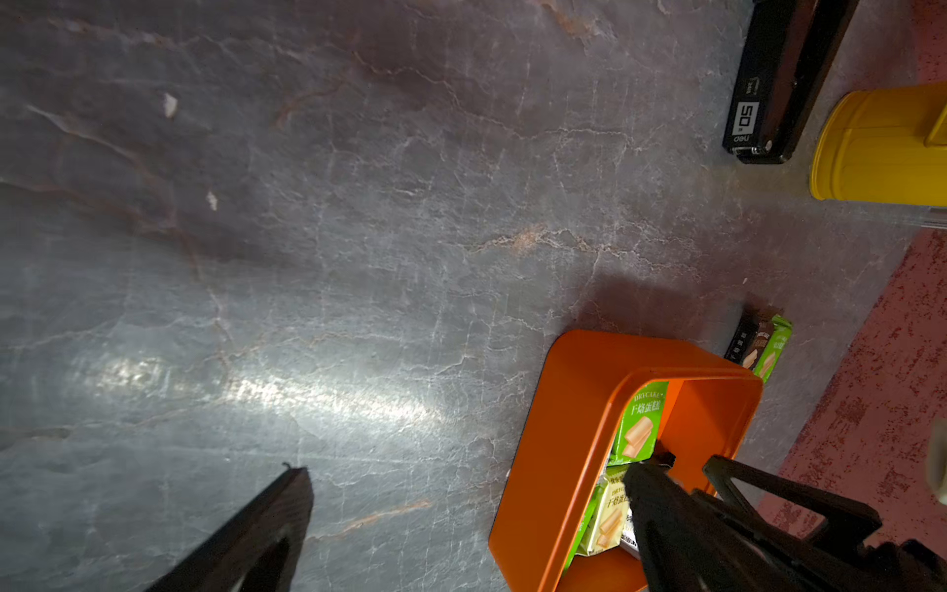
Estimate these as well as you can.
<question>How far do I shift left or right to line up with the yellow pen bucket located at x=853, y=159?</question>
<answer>33.3 centimetres to the right.</answer>
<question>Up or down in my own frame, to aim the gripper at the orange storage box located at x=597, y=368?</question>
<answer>Down.</answer>
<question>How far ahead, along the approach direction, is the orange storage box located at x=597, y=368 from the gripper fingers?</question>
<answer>Roughly 9.4 centimetres.</answer>
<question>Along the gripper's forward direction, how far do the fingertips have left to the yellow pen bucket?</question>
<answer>Roughly 24.4 centimetres.</answer>
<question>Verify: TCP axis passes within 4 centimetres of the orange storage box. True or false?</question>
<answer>False.</answer>
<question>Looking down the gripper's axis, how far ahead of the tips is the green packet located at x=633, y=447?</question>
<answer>Roughly 11.3 centimetres.</answer>
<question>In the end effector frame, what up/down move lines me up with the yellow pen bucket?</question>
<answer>5.6 centimetres up.</answer>
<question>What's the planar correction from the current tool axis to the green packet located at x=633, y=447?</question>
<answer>12.3 centimetres to the right; 12.2 centimetres down.</answer>
